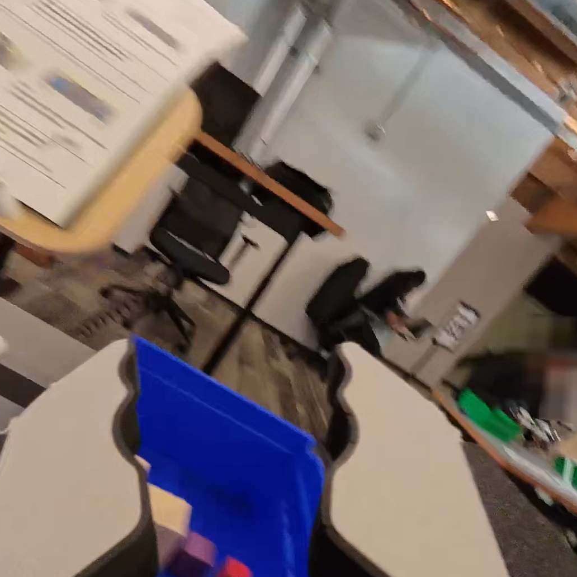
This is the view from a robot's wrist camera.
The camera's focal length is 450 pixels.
[request] Need the farther of the spot at (426, 74) and the spot at (317, 573) from the camera.
(A) the spot at (317, 573)
(B) the spot at (426, 74)
[reply] B
[request] I want to know how far the spot at (389, 347) is from the camera.
(A) 16.5 ft
(B) 32.1 ft
[reply] A
[request] Say which is more distant from the camera: the spot at (431, 412) or the spot at (421, 501).
(A) the spot at (431, 412)
(B) the spot at (421, 501)
[reply] A
